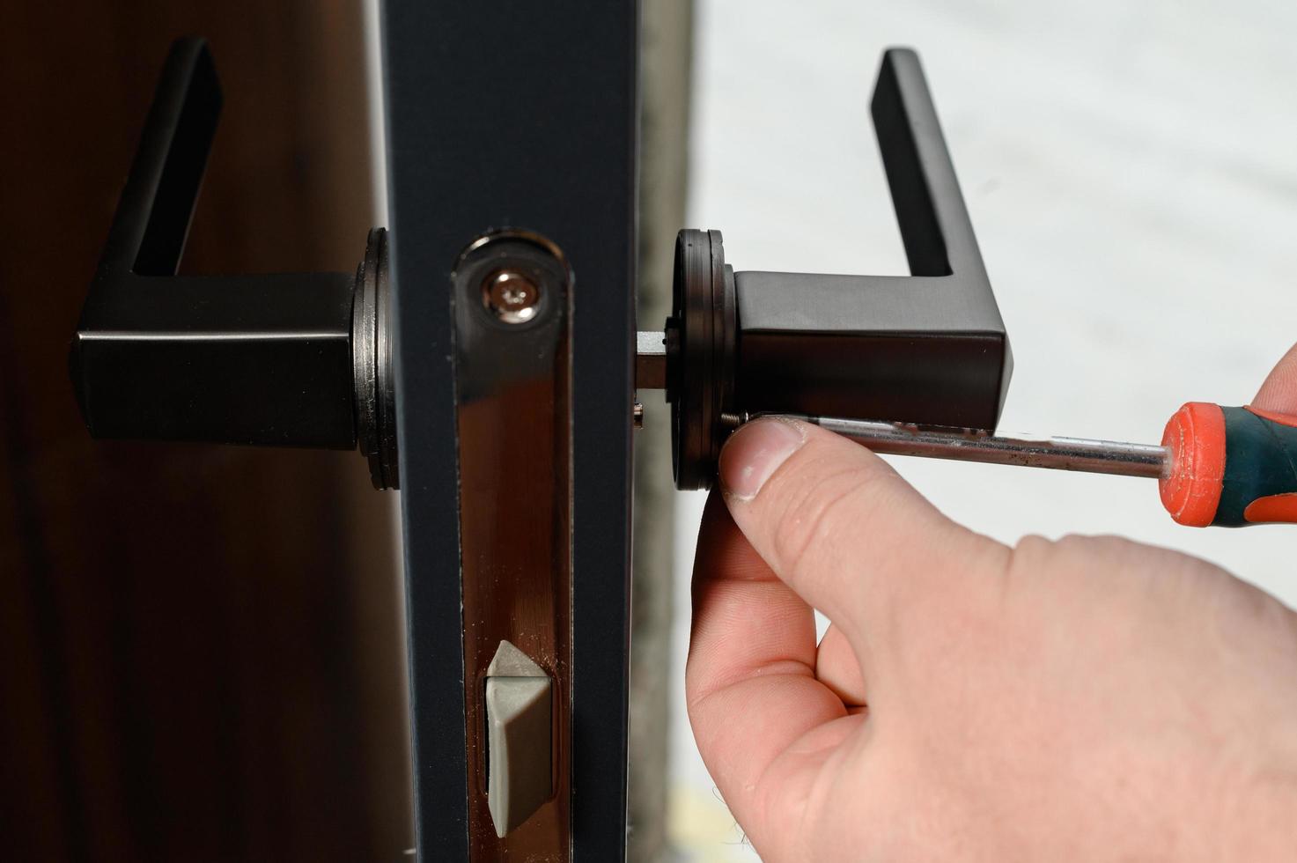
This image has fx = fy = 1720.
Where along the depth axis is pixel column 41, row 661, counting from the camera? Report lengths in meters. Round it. 0.40m
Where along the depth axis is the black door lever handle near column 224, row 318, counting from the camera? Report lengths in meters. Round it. 0.32m
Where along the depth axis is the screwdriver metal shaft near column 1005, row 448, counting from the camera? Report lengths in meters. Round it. 0.34m
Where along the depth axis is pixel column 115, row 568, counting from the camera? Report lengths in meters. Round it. 0.43m
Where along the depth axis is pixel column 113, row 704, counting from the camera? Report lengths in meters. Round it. 0.43m
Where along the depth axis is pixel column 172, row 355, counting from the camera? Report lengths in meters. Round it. 0.32m
